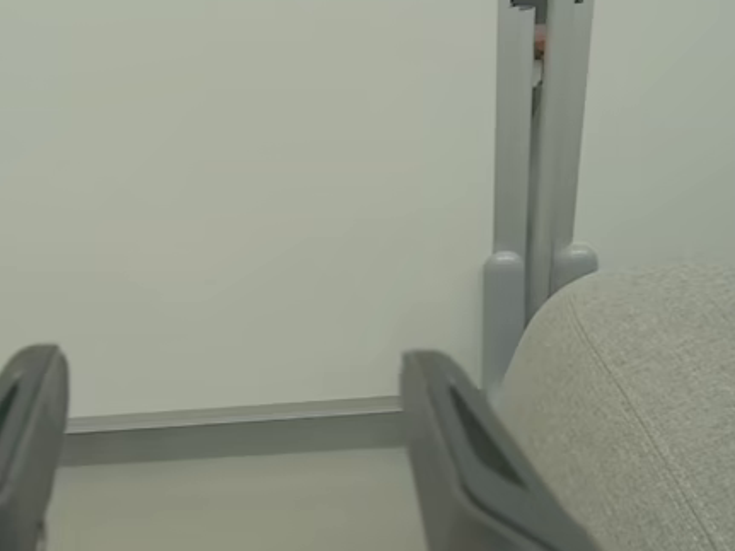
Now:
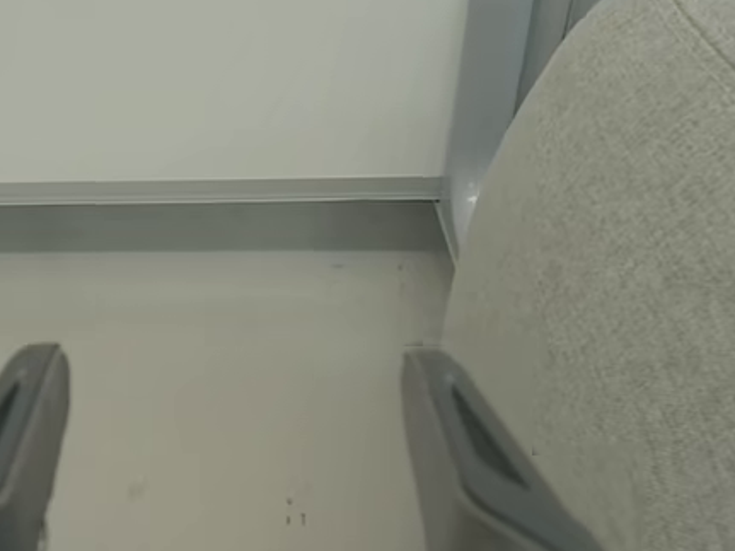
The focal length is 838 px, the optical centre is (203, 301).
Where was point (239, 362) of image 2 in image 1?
[351, 529]
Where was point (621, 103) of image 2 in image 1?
[548, 361]
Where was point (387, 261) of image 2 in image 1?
hidden
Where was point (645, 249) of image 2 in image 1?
[558, 428]
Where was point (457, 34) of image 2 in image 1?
[478, 298]
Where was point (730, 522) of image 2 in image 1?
[586, 527]
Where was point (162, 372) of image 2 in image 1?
[297, 538]
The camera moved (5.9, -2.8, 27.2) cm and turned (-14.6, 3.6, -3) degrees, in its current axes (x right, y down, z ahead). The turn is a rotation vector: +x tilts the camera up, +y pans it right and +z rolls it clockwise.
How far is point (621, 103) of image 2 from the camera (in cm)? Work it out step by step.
Match in image 1: (548, 361)
Lens distortion: small
Corrected for the turn = (548, 361) rotated by (14.6, -3.6, 3) degrees = (493, 163)
Parallax in x = 493 − 621 = -128 px
Pixels from centre = 493 − 203 = 290 px
Depth = (focal length × move right − pixels from centre × move ahead) ÷ parallax = (838 × 5.9 − 290 × 27.2) ÷ (-128) = (4944.2 − 7888) ÷ (-128) = -2943.8 ÷ (-128) = 23.0 cm
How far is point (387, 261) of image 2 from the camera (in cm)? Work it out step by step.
Match in image 1: hidden, so can't triangulate
Depth by eye ≈ 64.4 cm
